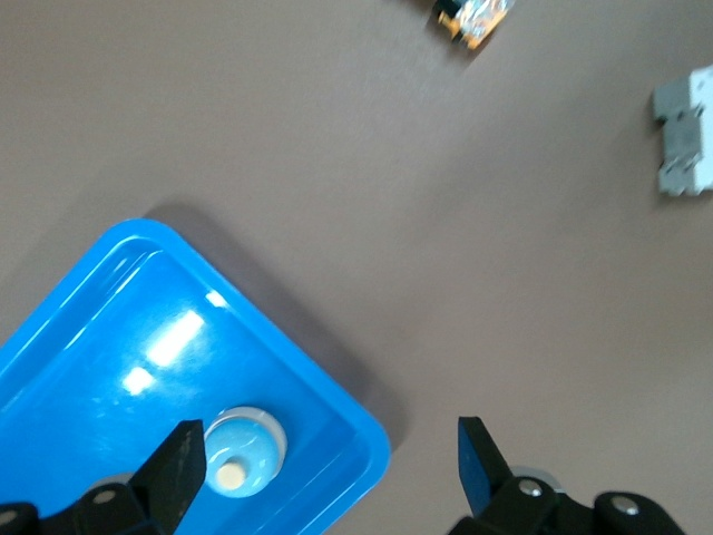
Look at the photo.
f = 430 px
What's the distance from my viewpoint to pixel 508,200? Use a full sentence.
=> From the lens, pixel 508,200 is about 12.6 in away.
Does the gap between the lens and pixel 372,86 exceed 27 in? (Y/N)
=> N.
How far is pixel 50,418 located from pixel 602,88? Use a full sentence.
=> The real-world distance between pixel 50,418 and pixel 602,88 is approximately 19.4 in.
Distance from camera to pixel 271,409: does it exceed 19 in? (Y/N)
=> N.
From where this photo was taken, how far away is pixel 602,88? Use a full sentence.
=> The distance between the lens and pixel 602,88 is 12.1 in.
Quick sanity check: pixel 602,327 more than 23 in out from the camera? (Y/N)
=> N.
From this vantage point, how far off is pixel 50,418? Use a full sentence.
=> The scene depth at pixel 50,418 is 13.6 in.
